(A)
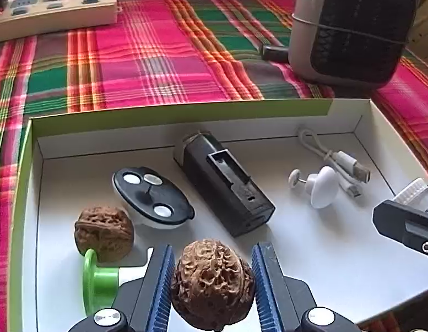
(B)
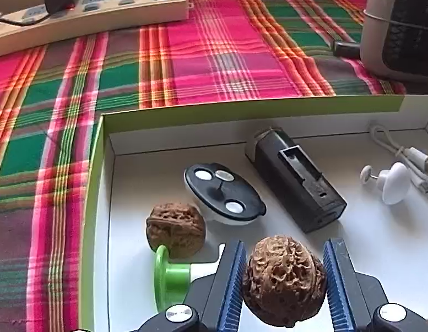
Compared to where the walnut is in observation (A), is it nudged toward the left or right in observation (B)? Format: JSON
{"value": "right"}

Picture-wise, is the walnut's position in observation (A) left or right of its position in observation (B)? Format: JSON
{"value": "left"}

